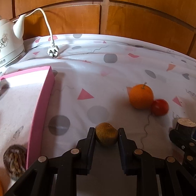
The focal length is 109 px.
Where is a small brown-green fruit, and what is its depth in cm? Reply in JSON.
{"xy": [107, 136], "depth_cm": 10.5}
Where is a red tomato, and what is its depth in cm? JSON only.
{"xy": [159, 107], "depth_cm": 14.8}
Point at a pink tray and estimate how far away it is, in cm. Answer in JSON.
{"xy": [40, 113], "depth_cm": 11.4}
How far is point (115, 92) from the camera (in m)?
0.184
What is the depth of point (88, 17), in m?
0.281
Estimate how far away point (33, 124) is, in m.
0.093
